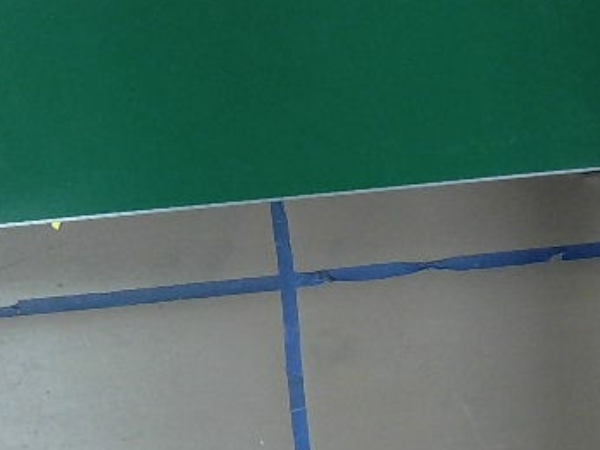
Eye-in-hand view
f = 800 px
So is the green conveyor belt at pixel (264, 64) further from the camera than 19 cm, would you say? Write 1 for yes and 0 for no.
=> 1
Checking: how far is the surface at (97, 416) from my camera right now, in centimetres?
=> 51.4
The surface at (47, 202) and the surface at (214, 271): which of them is farther from the lens?
=> surface at (214, 271)
Who is nearer to the camera, the surface at (2, 304) or the surface at (135, 187)?
=> surface at (135, 187)
Report the point-to-point distance between the green conveyor belt at pixel (264, 64) and the surface at (2, 304). In centimetres, please.
=> 23.2
